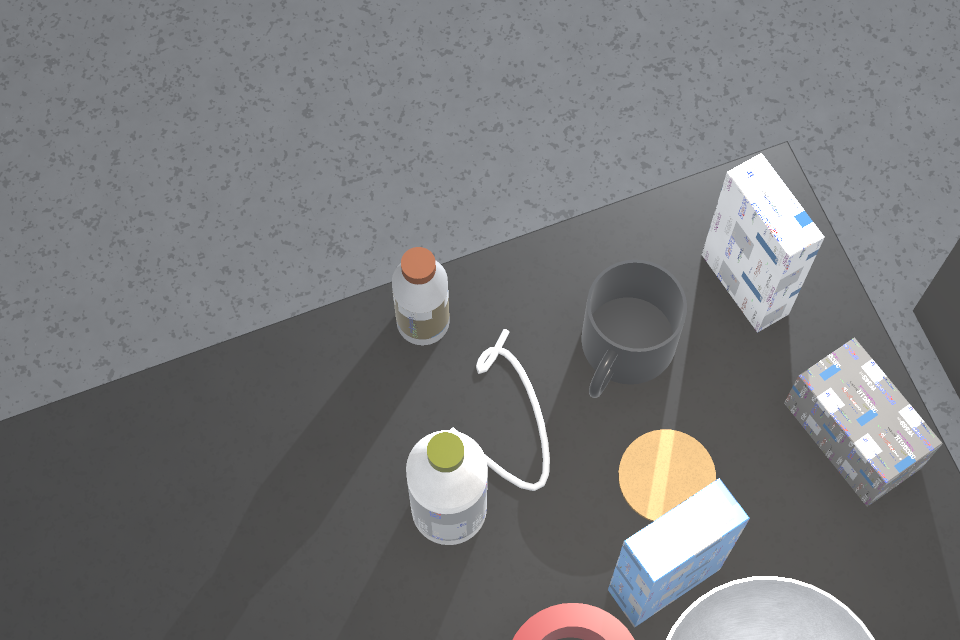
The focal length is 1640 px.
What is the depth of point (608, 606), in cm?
143.3
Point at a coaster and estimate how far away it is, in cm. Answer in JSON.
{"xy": [663, 472], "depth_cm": 147.4}
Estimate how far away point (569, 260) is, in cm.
155.7
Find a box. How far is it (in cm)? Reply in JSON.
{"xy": [676, 552], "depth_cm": 127.4}
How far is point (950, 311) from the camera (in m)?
2.253
